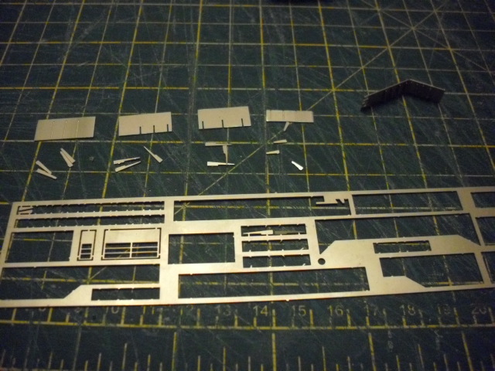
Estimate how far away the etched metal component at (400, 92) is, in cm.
19.2
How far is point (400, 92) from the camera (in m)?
0.189
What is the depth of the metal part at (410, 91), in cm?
19.2
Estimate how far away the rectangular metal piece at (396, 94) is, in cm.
19.2
